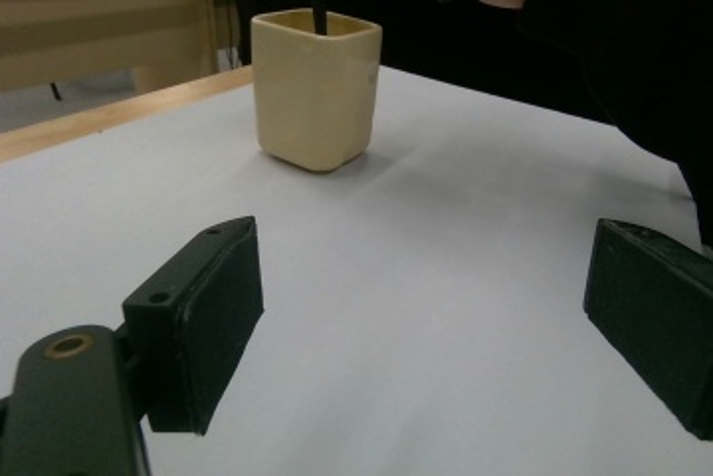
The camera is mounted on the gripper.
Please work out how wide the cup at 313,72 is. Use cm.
Close to 9.7cm.

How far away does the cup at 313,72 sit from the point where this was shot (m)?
0.312m, roughly.

